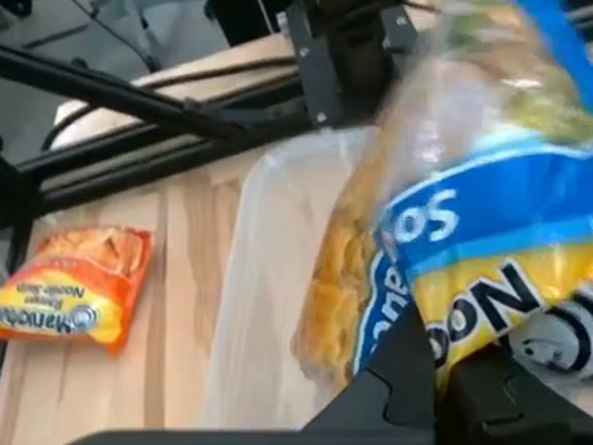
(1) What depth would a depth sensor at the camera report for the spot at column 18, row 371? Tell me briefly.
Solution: Estimated at 451 mm.
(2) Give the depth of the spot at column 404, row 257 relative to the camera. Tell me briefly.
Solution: 93 mm from the camera.
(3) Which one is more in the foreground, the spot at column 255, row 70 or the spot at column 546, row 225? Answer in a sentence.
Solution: The spot at column 546, row 225 is nearer the lens.
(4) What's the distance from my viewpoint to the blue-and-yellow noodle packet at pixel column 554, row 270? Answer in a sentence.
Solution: It's about 78 mm away.
